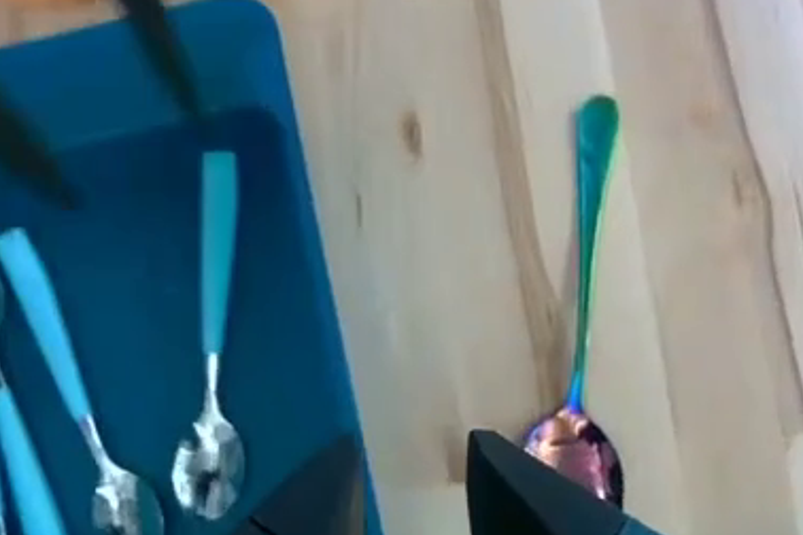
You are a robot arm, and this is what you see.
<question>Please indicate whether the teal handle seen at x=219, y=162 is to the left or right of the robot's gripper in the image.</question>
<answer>Left</answer>
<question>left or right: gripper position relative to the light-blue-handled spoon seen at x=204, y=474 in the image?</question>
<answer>Right</answer>
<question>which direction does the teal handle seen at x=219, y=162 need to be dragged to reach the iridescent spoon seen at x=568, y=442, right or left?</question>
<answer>Right</answer>
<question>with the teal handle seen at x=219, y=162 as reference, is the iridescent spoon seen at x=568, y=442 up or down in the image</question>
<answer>Down</answer>
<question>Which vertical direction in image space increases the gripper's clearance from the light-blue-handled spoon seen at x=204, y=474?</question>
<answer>Up</answer>
